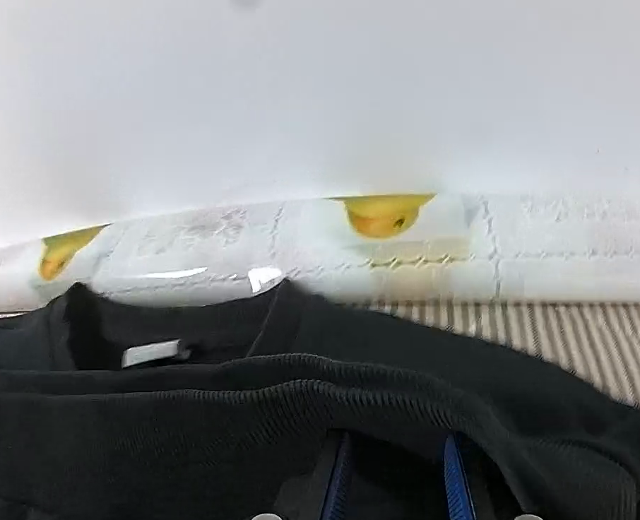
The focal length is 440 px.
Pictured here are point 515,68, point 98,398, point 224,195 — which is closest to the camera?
point 98,398

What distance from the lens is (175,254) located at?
267 millimetres

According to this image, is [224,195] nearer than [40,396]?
No

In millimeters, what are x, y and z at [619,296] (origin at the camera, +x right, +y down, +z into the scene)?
(166, 15, 203)

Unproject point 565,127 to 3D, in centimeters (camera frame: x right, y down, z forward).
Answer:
(14.0, -8.5, 22.2)

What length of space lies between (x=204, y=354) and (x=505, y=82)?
22.3 cm

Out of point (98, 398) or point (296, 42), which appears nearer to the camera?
point (98, 398)

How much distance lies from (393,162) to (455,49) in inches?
3.11

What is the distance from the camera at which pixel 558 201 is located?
234 millimetres

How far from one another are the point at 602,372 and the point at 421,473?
0.422ft

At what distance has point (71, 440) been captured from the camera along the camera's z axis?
133 mm

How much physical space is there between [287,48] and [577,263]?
20.3cm

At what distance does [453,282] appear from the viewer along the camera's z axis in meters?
0.220

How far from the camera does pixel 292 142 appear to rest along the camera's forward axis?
26.6 centimetres

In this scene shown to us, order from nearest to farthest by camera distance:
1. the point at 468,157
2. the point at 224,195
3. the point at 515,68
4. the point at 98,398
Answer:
the point at 98,398, the point at 515,68, the point at 468,157, the point at 224,195

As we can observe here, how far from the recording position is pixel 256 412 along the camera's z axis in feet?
0.410

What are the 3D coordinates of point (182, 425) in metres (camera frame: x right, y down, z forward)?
(-0.046, 0.051, 0.129)

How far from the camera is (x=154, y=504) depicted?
0.395 ft

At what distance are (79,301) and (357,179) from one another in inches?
7.75

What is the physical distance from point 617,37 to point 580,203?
10.8cm

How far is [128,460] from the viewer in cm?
12.7

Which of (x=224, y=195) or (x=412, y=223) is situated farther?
(x=224, y=195)

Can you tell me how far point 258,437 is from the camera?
0.405ft
